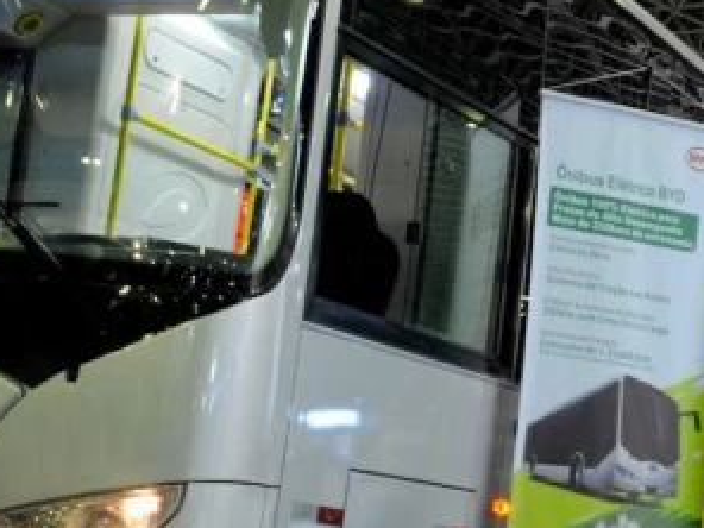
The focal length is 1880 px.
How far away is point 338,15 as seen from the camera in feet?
16.2

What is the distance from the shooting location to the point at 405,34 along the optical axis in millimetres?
5354

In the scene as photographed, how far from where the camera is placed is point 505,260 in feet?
20.0

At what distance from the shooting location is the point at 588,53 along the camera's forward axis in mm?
6657

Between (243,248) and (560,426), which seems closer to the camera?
(243,248)

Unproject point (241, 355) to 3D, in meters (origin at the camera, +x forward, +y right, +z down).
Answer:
(4.61, -0.27, 0.22)

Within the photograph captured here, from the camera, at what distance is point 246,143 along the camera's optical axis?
188 inches

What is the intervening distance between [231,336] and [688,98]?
3537 millimetres

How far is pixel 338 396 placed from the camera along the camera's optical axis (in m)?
5.03

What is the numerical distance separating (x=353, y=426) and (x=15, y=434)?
976mm

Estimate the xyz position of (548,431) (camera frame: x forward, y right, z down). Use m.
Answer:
(5.95, 0.60, 0.52)

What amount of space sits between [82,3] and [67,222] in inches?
24.5

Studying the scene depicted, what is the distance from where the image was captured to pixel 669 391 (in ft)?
20.8

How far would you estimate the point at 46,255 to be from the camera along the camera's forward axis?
4.59 meters

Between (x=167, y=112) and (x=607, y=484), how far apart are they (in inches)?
85.6

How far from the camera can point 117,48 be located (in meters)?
4.86

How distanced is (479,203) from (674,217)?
80 centimetres

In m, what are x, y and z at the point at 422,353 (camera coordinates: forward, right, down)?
(5.51, 0.20, 0.26)

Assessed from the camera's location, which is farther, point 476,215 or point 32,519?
point 476,215

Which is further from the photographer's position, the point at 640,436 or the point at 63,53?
the point at 640,436

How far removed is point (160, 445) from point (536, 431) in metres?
1.72
